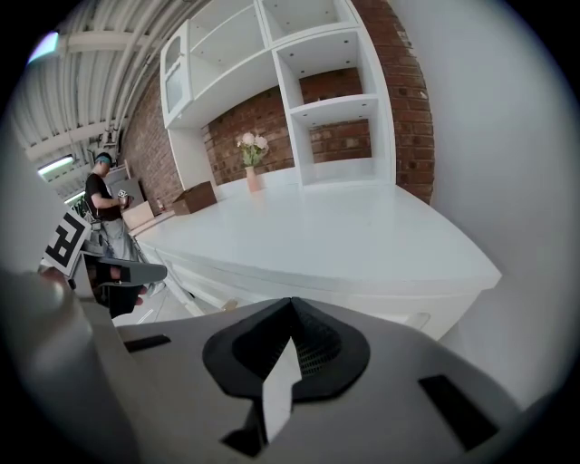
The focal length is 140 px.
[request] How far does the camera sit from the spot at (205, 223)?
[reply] About 0.322 m.
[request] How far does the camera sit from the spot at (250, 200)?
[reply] About 0.459 m.
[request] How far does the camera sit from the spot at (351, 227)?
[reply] About 0.164 m.
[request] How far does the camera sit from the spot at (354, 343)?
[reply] About 0.048 m.
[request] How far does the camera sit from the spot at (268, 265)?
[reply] About 0.126 m.
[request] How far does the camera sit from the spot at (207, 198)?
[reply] About 0.595 m.
